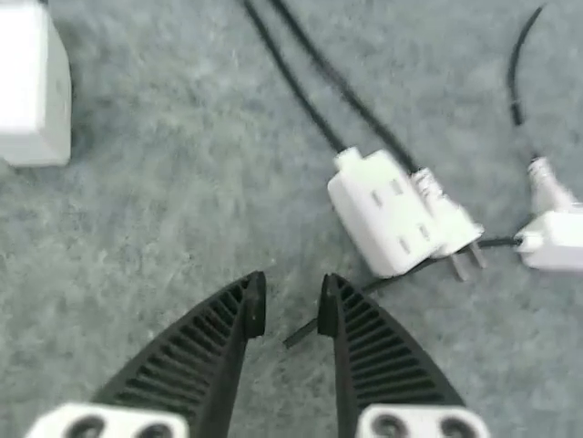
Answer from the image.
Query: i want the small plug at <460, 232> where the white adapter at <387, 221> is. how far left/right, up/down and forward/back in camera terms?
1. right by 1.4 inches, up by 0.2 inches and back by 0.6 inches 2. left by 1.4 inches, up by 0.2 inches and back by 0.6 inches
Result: 2. left by 1.4 inches, up by 0.2 inches and back by 0.6 inches
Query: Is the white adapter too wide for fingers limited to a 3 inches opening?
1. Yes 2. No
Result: 2. No
